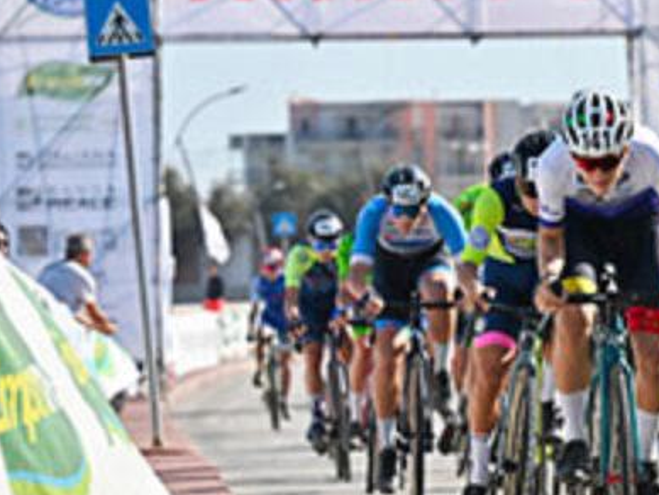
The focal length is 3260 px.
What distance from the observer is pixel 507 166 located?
1289 centimetres

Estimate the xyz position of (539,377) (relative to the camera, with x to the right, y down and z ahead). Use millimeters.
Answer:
(744, 461, 11585)

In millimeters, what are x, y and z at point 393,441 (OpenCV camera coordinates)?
(314, 945, 15956)

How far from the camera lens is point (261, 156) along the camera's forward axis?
14329 millimetres

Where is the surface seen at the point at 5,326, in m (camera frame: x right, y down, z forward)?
(-0.74, 0.18, 7.65)

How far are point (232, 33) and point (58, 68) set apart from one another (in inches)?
585

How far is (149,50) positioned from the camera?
9.24m

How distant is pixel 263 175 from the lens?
60.1ft

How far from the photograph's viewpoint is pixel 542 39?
87.1 feet

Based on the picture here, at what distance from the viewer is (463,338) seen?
14.6 metres

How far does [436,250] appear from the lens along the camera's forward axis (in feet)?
51.3

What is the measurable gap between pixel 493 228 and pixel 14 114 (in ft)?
13.2

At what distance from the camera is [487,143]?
12063 millimetres

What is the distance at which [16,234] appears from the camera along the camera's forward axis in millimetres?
8781
